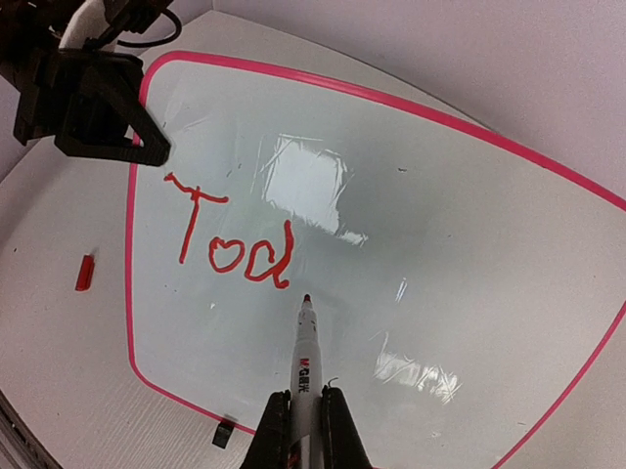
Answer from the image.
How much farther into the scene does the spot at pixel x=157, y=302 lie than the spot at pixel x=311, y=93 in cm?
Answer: about 6.8 cm
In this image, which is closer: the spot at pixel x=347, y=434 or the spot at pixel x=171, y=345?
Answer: the spot at pixel x=347, y=434
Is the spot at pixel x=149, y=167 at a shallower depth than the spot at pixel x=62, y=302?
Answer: yes
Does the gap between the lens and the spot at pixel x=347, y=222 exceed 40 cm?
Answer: no
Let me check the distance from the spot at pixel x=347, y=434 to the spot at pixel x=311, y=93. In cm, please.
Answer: about 16.2 cm
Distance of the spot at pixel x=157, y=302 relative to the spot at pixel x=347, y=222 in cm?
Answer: about 15.9 cm
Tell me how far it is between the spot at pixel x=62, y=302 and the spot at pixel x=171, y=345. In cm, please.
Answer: about 18.8 cm
